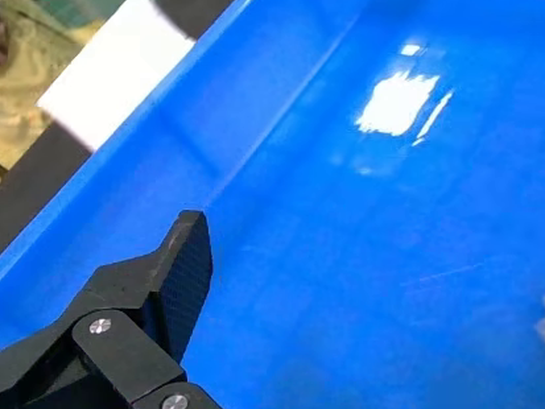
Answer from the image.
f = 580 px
**Estimate the camera's range to the surface at column 379, row 294.
(A) 14.3 centimetres (B) 50.6 centimetres (C) 26.9 centimetres**
C

**please estimate depth for the surface at column 66, row 393
(A) 4.4 centimetres (B) 10.6 centimetres (C) 6.8 centimetres (D) 16.3 centimetres**
B

**How far is the surface at column 306, row 408 from me, looking through this camera?
(A) 25.5 centimetres (B) 51.9 centimetres**
A

**Checking: how far is the surface at column 461, row 122 from the surface at column 372, row 220?
(A) 7.5 centimetres (B) 14.0 centimetres**
A

**what depth is the surface at column 202, row 99 at
(A) 15.7 centimetres (B) 33.0 centimetres**
B

